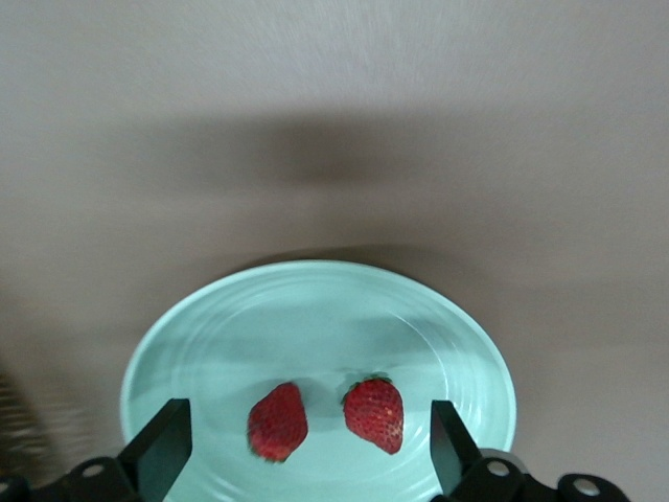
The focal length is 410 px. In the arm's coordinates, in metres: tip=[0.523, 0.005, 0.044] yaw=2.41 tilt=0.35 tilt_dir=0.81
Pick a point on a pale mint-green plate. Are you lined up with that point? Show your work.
Pale mint-green plate: pixel (319, 324)
Spot straight below the gripper: (317, 338)
Error right in the image ≈ 0.000 m
Error up in the image ≈ 0.008 m
Image right, in the arm's axes = (cos(yaw), sin(yaw)) = (cos(2.41), sin(2.41)) = (-0.744, 0.668)
Image up, in the arm's axes = (-sin(yaw), cos(yaw)) = (-0.668, -0.744)
Move = error right × image right + error up × image up = 0.000 × (-0.744, 0.668) + 0.008 × (-0.668, -0.744) = (-0.005, -0.006) m
Target = tip + move = (0.523, 0.005) + (-0.005, -0.006) = (0.518, -0.001) m
Distance to move = √((-0.005)² + (-0.006)²) = 0.008 m
Lined up (within 0.02 m)? 0.008 < 0.02, so yes
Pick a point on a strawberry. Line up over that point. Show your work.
Strawberry: pixel (277, 418)
Spot straight below the gripper: (317, 338)
Error right in the image ≈ -0.021 m
Error up in the image ≈ -0.034 m
Image right, in the arm's axes = (cos(yaw), sin(yaw)) = (cos(2.41), sin(2.41)) = (-0.744, 0.668)
Image up, in the arm's axes = (-sin(yaw), cos(yaw)) = (-0.668, -0.744)
Move = error right × image right + error up × image up = -0.021 × (-0.744, 0.668) + (-0.034) × (-0.668, -0.744) = (0.038, 0.011) m
Target = tip + move = (0.523, 0.005) + (0.038, 0.011) = (0.561, 0.016) m
Distance to move = √(0.038² + 0.011²) = 0.040 m
Lined up already (within 0.02 m)? 0.040 ≥ 0.02, so no
